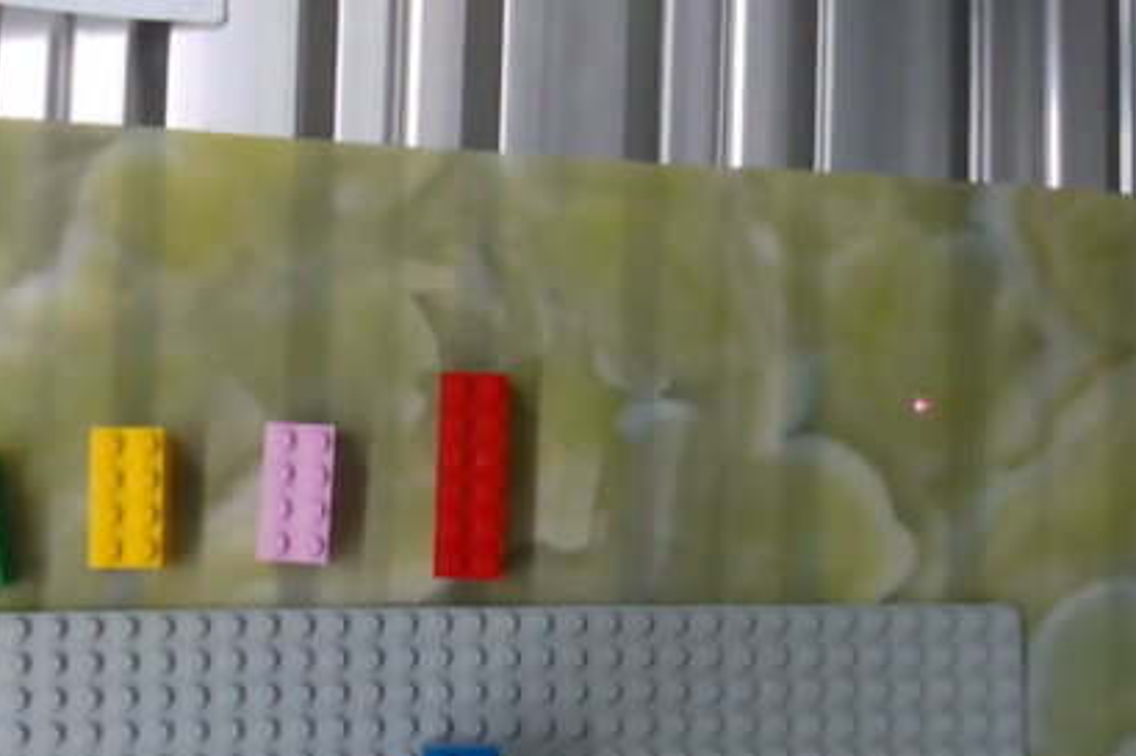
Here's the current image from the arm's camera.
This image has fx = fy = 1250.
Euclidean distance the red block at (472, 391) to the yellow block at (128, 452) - 3.1 inches
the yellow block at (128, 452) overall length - 1.3 inches
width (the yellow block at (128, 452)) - 0.6 inches
